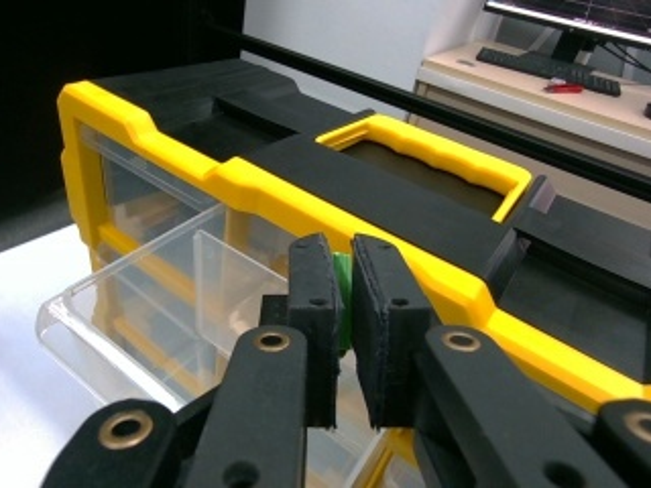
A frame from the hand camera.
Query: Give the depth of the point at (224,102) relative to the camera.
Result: 27.0 cm
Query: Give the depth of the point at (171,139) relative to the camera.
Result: 23.4 cm
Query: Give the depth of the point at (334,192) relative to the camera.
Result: 20.2 cm
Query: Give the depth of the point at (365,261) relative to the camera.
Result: 9.7 cm
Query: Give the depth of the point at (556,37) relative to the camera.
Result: 166.2 cm
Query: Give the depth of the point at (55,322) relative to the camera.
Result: 14.6 cm
